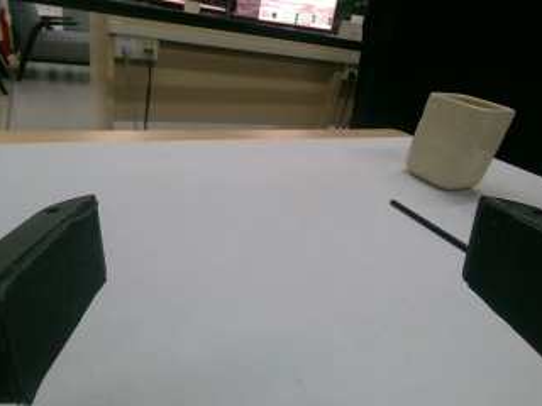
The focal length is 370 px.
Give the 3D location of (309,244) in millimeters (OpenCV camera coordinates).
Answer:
(31, 35, 312)

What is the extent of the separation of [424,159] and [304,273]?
297 millimetres

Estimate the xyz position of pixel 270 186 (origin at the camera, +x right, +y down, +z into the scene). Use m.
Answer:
(-0.002, -0.017, 0.396)

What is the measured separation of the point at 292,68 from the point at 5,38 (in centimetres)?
296.8

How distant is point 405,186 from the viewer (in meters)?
0.47

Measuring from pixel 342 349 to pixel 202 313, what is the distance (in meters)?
0.09

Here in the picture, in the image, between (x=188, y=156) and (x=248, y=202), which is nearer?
(x=248, y=202)

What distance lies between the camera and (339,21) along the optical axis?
211.6 cm

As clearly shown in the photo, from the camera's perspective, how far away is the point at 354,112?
170.9 cm

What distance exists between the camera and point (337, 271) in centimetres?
28.5

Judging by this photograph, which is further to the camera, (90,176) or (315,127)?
(315,127)

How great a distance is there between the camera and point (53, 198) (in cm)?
29.3

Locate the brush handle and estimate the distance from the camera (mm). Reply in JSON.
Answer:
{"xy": [429, 225], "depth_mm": 386}

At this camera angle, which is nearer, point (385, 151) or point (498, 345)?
point (498, 345)

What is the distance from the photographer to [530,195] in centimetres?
53.2

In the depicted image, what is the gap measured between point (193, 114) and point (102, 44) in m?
0.47

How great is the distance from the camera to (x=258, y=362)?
196mm

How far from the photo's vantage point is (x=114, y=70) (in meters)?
1.45

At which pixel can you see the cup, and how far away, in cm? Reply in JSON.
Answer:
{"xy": [458, 141], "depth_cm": 45.5}
